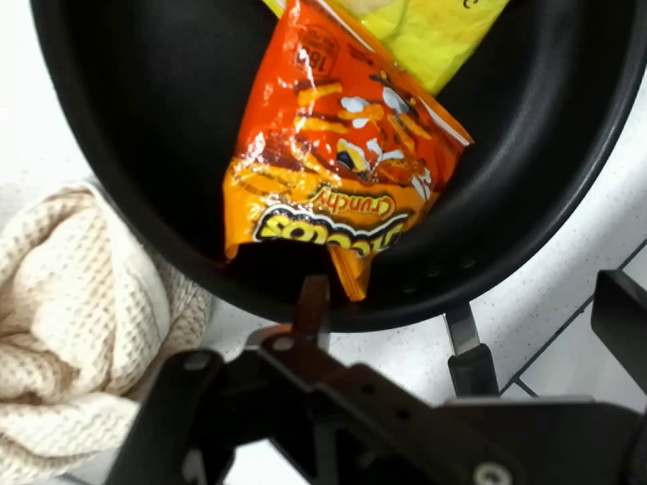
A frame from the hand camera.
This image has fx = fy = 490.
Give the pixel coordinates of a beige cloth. (55, 289)
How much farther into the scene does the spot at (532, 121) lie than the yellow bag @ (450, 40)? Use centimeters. 7.1
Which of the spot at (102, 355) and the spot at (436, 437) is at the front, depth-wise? spot at (436, 437)
